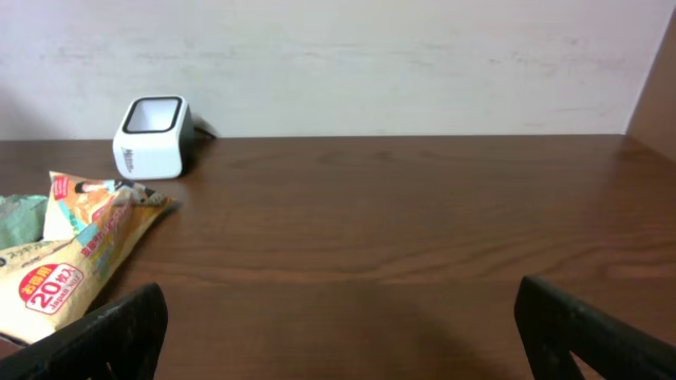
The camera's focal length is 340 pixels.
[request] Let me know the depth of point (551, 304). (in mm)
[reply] 80 mm.
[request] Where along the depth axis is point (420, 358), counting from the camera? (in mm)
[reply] 254 mm.
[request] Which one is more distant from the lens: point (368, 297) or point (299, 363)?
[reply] Point (368, 297).
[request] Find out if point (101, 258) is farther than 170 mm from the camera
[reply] Yes.
